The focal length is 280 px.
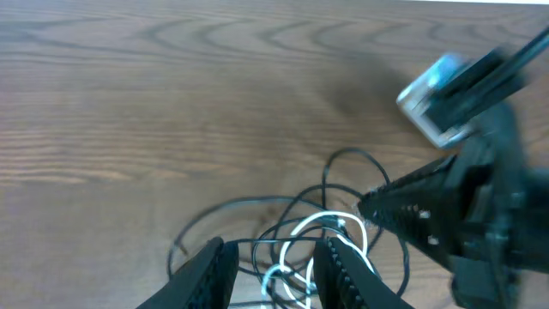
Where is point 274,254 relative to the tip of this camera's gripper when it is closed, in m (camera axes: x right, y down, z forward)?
(-0.002, 0.101, 0.280)

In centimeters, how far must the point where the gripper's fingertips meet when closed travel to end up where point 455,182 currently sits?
12.3

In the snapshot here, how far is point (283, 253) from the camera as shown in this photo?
1.236 feet

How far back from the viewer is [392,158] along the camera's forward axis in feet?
1.461

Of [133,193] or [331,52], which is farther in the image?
[331,52]

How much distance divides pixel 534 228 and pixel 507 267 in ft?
0.080

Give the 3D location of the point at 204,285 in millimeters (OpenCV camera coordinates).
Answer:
(-16, 30, 63)

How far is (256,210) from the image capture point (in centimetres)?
39.2

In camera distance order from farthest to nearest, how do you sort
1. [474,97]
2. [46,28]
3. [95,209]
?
[46,28], [95,209], [474,97]

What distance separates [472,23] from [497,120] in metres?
0.581

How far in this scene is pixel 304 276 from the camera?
0.370m

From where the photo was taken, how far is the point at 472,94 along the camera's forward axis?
134 mm

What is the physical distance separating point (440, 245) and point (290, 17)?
1.561ft

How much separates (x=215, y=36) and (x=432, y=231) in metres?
0.452

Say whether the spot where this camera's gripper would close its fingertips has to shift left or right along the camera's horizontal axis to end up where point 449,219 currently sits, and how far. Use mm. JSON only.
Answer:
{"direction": "right", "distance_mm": 100}

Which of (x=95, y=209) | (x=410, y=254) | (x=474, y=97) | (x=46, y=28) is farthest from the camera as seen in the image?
(x=46, y=28)

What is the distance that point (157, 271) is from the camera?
0.351 meters

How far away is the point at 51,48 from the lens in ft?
1.446

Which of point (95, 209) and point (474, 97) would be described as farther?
point (95, 209)

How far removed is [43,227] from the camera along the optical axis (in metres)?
0.353

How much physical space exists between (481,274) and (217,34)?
487mm

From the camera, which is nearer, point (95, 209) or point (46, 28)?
point (95, 209)

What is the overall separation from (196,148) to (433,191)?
0.328 m

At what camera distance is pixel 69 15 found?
0.466 m

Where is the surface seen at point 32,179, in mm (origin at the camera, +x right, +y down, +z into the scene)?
(-329, 34, 371)

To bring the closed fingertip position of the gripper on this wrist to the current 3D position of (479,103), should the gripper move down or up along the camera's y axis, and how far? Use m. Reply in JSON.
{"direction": "up", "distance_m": 0.059}

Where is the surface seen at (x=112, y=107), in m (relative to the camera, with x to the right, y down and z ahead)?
(-0.248, -0.071, 0.419)
